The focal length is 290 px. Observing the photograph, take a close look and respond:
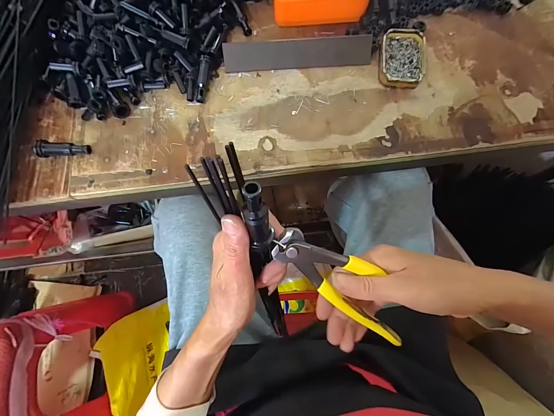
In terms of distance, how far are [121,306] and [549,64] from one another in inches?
50.04

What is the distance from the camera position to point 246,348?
45.0cm

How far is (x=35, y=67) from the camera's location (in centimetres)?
40.5

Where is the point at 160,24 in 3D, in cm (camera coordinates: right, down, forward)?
(-16.7, -26.3, 41.4)

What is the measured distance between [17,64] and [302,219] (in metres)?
0.893

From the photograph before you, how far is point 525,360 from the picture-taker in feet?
2.385

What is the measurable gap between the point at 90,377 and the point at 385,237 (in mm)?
1079

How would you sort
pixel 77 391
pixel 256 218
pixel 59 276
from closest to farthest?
pixel 256 218
pixel 77 391
pixel 59 276

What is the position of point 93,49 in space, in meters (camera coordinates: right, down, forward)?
(-0.263, -0.227, 0.412)

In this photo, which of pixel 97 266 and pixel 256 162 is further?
pixel 97 266

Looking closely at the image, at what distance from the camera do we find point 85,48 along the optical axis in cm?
41.3

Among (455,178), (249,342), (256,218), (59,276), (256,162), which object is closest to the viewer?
(256,218)

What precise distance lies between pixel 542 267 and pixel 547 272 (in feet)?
0.045

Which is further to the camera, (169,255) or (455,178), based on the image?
(455,178)

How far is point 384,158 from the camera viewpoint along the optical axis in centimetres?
39.3

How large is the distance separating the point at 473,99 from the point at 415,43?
0.118 meters

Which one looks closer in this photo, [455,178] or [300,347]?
[300,347]

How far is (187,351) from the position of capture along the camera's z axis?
0.267 metres

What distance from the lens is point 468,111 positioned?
0.401 metres

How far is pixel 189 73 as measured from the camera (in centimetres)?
42.2

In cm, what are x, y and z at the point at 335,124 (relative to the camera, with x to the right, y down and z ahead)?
(8.4, -12.0, 41.2)

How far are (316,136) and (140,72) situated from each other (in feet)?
0.865

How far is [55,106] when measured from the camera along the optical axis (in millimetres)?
428
